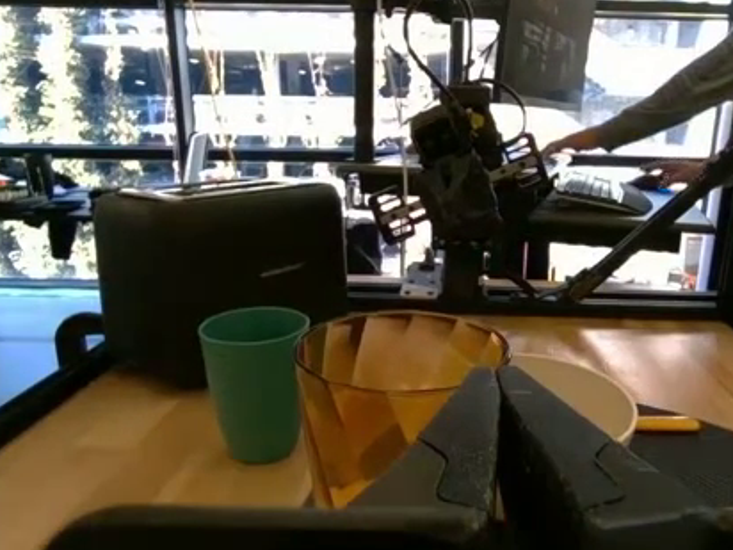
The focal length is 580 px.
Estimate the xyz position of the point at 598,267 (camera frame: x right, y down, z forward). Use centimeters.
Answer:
(30.1, -0.9, 71.6)

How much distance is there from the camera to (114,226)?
1.790 ft

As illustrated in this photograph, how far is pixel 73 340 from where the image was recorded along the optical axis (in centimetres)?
64.8

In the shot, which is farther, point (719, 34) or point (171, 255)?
point (719, 34)

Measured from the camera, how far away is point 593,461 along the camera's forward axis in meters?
0.065

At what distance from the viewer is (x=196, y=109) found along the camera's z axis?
3.581 m

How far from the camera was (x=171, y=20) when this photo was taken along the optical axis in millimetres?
3435

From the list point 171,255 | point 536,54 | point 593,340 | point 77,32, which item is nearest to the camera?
point 171,255

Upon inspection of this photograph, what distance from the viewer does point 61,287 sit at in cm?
376.0

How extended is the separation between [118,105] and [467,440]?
154.79 inches

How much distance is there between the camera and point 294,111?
3.518 m

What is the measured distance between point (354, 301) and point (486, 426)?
0.693 metres

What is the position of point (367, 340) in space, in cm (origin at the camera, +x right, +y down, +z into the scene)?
(0.1, 2.5, 21.5)

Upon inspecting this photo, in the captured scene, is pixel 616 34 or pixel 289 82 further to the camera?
pixel 289 82

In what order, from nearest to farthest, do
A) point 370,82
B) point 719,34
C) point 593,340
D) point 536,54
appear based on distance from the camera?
point 593,340 < point 536,54 < point 370,82 < point 719,34

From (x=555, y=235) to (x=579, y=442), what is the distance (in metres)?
1.099

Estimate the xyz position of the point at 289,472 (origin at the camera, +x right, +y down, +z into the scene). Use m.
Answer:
(-0.055, 0.145, 0.427)

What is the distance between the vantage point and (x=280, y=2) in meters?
3.367

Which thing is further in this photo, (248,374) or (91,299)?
(91,299)

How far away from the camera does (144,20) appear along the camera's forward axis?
3448 millimetres

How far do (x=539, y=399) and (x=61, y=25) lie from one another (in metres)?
4.081

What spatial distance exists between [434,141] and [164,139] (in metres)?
3.326

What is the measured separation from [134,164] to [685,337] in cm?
355.5
